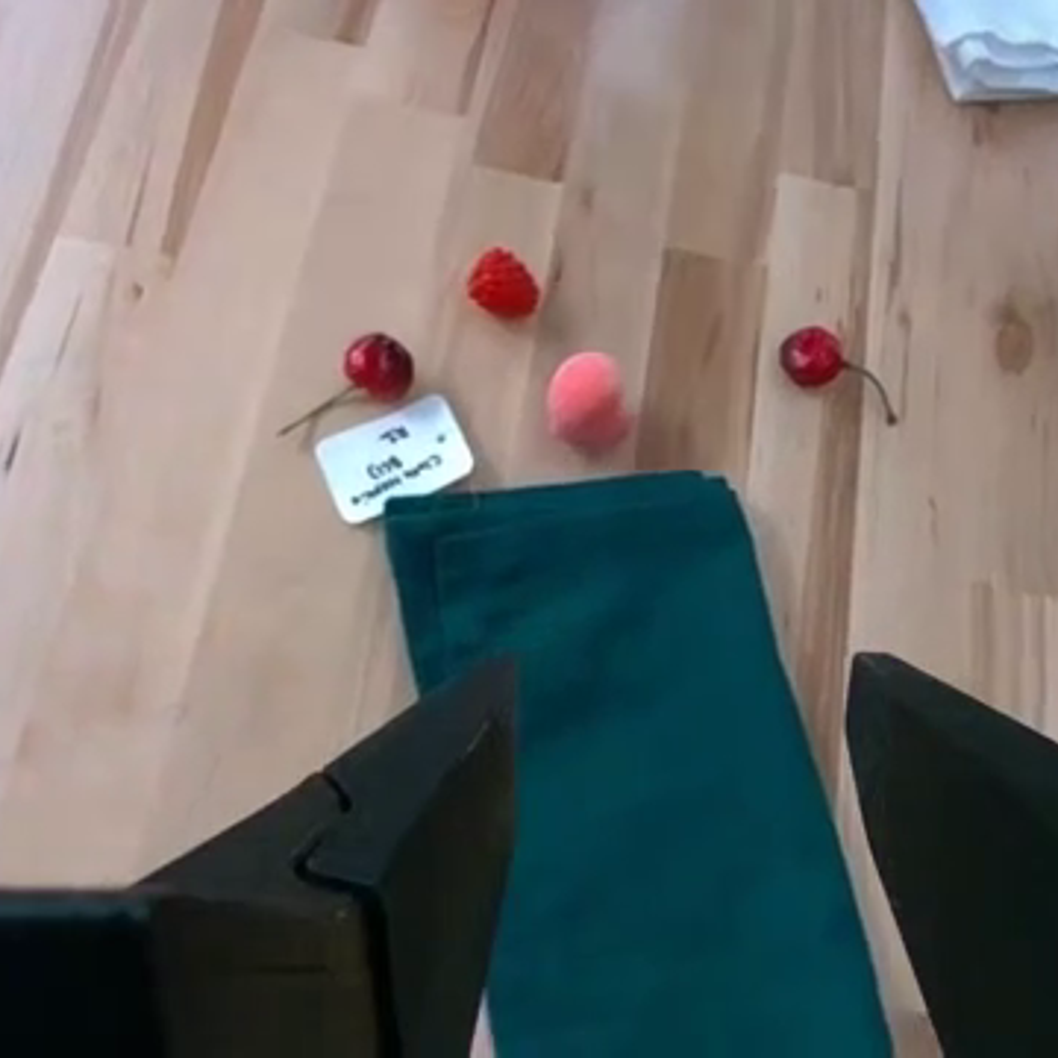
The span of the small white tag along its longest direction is 49 millimeters.
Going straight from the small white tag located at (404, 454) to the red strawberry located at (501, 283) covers 73 millimeters.
